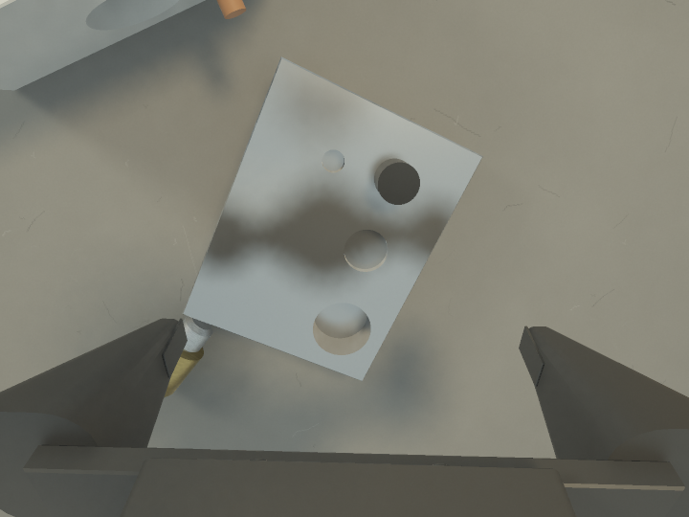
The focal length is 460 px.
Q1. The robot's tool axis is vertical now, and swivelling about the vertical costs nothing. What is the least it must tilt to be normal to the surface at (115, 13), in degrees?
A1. 42°.

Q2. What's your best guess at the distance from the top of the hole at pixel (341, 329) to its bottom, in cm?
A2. 1.5 centimetres.

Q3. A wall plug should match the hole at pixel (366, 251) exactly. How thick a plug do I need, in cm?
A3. 1.8 centimetres.

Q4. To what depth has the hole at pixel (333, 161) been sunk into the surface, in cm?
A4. 0.5 centimetres.

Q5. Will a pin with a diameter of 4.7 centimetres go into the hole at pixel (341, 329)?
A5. No.

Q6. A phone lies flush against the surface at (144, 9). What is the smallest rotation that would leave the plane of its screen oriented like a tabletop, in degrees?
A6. 7°.

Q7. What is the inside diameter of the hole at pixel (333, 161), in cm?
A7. 0.9 centimetres.

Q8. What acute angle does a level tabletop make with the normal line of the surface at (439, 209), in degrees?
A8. 90°.

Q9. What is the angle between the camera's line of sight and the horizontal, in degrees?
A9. 71°.

